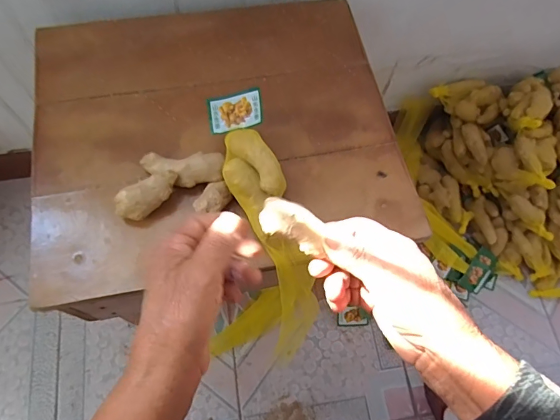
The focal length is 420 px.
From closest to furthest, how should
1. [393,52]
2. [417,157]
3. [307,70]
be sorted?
[307,70] → [393,52] → [417,157]

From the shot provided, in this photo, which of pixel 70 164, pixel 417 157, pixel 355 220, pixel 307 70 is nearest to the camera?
pixel 355 220

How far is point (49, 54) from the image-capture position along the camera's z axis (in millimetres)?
488

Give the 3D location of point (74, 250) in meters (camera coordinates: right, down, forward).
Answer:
(-0.199, 0.040, 0.403)

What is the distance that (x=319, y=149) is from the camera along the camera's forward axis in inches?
18.26

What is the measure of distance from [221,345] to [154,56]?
498 mm

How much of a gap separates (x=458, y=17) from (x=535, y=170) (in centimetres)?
28.7

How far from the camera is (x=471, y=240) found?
0.839m

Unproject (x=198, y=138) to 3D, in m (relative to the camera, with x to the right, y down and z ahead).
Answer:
(-0.090, -0.079, 0.457)

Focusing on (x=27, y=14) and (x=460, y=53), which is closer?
(x=27, y=14)

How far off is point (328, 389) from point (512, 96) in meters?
0.625

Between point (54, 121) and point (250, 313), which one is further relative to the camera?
point (250, 313)

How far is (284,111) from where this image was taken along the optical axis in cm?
48.1

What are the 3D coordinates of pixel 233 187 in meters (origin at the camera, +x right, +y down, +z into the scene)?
(-0.045, -0.021, 0.403)

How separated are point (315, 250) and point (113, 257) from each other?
211 millimetres

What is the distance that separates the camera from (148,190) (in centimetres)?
40.0

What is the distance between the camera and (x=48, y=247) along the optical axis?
0.398 metres

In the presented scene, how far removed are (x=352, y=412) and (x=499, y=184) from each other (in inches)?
19.37

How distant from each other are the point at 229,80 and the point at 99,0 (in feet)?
0.676

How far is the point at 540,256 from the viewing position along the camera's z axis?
78.0cm

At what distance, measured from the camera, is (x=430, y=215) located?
2.685 feet

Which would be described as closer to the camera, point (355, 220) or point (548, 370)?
point (355, 220)

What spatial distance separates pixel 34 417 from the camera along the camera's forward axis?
70.3 cm
